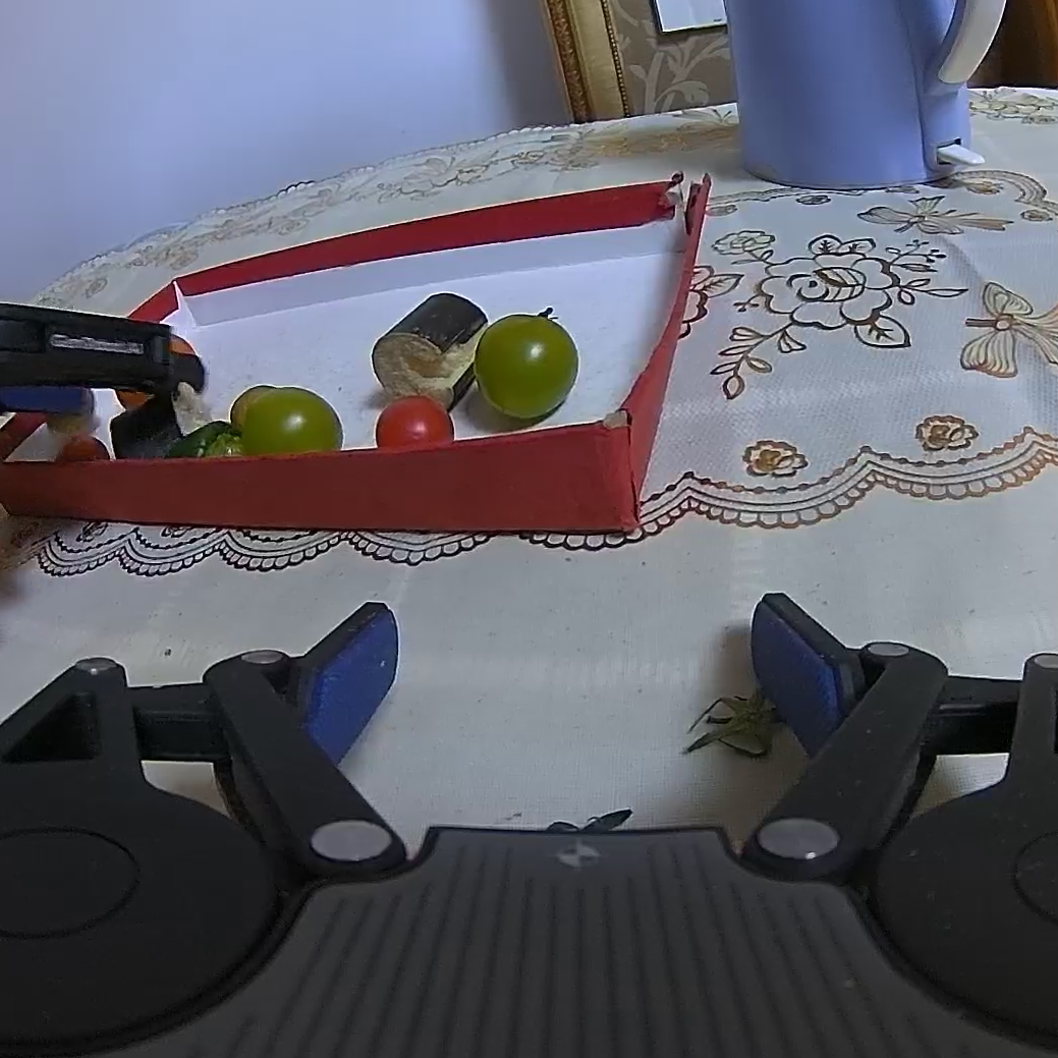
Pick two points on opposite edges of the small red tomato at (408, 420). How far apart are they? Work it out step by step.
True span: about 2.3 cm
Opposite edges: (377, 424), (450, 417)
Apparent span = sqrt((450 - 377)^2 + (424 - 417)^2) = 73 px
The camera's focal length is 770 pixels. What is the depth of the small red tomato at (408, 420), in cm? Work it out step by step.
Depth = focal length * true span / apparent span = 770 * 2.3 / 73 = 24.3 cm
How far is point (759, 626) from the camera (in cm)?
12.7
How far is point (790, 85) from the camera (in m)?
0.37
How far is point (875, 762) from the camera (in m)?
0.07
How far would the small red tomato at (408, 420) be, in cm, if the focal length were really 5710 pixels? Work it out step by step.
Depth = focal length * true span / apparent span = 5710 * 2.3 / 73 = 179.9 cm
